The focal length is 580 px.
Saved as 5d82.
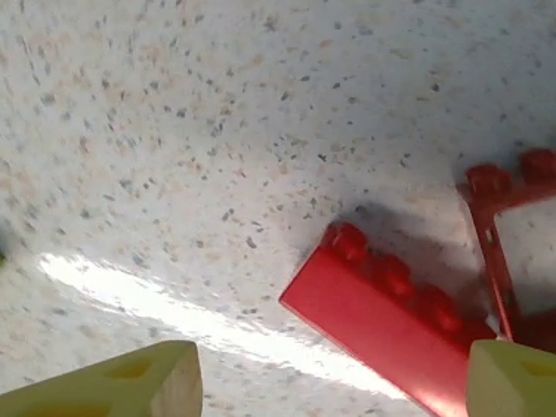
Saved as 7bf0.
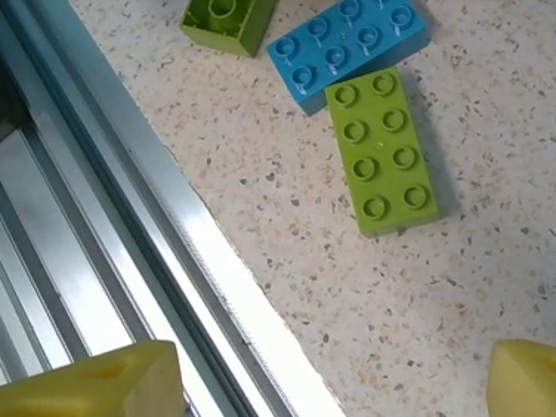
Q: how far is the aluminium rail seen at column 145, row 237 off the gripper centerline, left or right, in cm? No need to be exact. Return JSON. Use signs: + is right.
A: {"right_cm": -8}
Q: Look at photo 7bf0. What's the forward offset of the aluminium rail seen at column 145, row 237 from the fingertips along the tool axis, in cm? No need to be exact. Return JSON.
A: {"answer_cm": 15}
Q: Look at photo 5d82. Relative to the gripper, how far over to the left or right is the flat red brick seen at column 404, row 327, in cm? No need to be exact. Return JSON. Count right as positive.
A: {"right_cm": 2}
